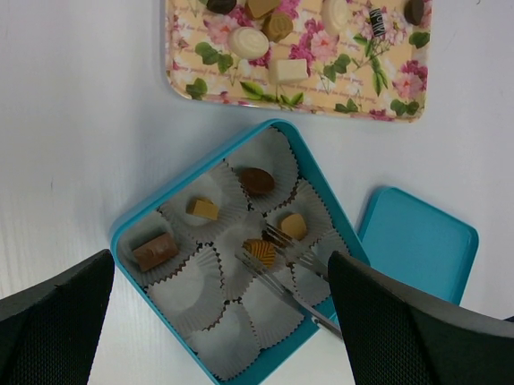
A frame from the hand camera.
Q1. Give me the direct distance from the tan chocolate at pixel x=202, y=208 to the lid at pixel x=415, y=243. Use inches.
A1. 11.1

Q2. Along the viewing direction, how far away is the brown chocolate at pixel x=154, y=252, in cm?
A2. 30.0

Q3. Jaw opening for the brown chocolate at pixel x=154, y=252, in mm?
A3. 23

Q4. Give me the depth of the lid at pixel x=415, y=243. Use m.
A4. 0.429

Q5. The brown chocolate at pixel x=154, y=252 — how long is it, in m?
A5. 0.035

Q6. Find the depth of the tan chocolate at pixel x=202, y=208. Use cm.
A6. 31.0

